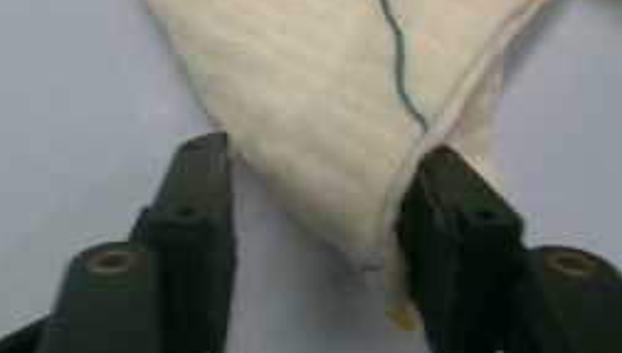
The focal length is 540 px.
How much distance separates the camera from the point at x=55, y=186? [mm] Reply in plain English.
In this image, the depth of the point at x=55, y=186 is roughly 111mm.
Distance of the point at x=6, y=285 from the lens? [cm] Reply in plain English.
The point at x=6, y=285 has a depth from the camera of 10.4cm.
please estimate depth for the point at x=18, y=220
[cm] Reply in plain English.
Seen from the camera, the point at x=18, y=220 lies at a depth of 10.8cm.
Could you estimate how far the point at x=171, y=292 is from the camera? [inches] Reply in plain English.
The point at x=171, y=292 sits 3.0in from the camera.
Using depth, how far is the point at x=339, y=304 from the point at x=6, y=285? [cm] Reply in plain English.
The distance separating the point at x=339, y=304 and the point at x=6, y=285 is roughly 6.9cm.
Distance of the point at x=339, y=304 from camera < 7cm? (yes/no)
No.
